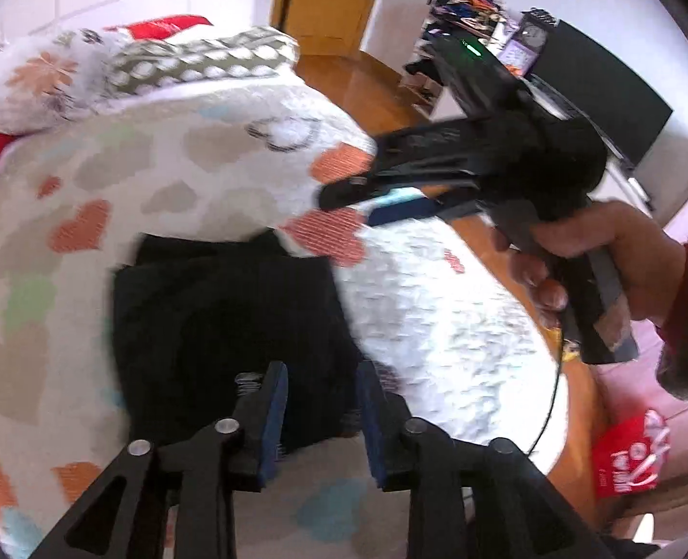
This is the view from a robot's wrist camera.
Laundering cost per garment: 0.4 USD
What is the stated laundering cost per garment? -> 0.4 USD
What distance separates the spot located at (226, 333) from the camera? -> 21.3 centimeters
what is distance of the spot at (353, 420) to the camera -> 22.1 centimeters
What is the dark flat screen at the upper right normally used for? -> Displaying images or video
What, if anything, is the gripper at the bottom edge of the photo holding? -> Nothing; its jaws are open
Is the spot at (139, 162) nearer to the point the photo was taken from than the spot at (291, 451)? -> no
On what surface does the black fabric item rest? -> It rests on a bed with a light, heart-patterned cover.
Do you think the spot at (398, 120) or the spot at (386, 68) is closer to the camera? -> the spot at (398, 120)
